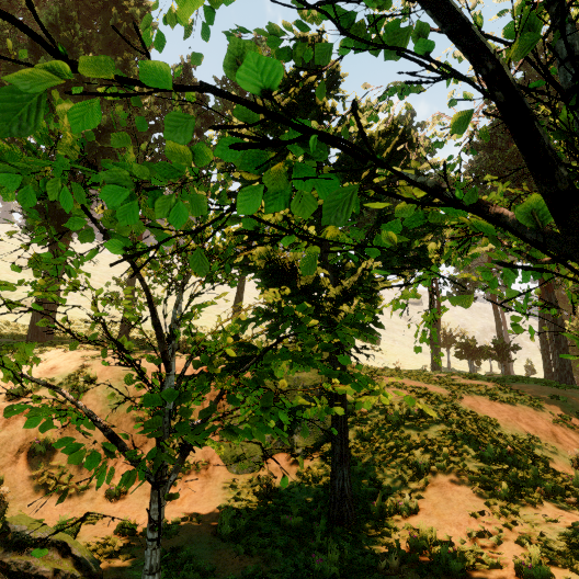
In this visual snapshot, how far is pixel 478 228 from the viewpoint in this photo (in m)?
2.38

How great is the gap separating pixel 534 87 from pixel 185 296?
5739cm

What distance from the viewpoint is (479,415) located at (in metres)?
14.4

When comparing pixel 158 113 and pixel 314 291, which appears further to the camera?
pixel 158 113

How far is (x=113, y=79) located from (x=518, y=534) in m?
10.1

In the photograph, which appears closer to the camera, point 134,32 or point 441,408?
point 441,408

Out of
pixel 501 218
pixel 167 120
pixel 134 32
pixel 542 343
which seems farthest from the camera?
pixel 542 343

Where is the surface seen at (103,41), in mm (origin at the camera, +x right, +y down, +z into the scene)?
(-13182, -17725, 24340)

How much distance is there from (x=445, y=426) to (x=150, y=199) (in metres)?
13.4

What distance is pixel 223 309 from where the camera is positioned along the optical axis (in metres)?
51.9

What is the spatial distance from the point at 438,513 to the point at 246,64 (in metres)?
10.4

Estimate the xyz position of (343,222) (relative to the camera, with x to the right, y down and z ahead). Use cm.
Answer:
(24, -30, 151)

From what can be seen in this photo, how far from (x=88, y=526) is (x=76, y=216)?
360 inches

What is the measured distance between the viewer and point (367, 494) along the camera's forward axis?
9991 millimetres

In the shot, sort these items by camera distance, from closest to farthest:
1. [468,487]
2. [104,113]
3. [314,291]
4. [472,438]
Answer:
[314,291], [468,487], [472,438], [104,113]

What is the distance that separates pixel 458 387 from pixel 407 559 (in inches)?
476

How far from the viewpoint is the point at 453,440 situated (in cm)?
1150

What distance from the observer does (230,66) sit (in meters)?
1.25

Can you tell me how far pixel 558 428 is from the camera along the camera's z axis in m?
14.9

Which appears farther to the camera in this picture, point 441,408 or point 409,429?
point 441,408

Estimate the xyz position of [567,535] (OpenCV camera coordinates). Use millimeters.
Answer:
(5641, 4954, 7243)

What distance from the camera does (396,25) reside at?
201 centimetres

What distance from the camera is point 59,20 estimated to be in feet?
72.1
